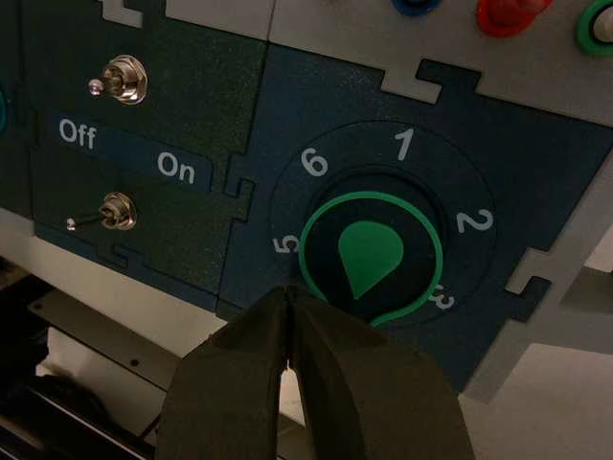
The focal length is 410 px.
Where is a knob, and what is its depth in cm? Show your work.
Pixel: (370, 257)
Edge pixels: (308, 221), (436, 285)
Size in pixels = √((436 − 308)² + (285 − 221)²) = 143 px
Actual size ≈ 4.0 cm
Depth = focal length × actual size ÷ size in pixels = 410 × 4.0 ÷ 143 = 11.5 cm
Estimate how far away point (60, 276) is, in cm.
33.3
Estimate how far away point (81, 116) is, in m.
0.160
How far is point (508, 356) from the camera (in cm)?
13.6
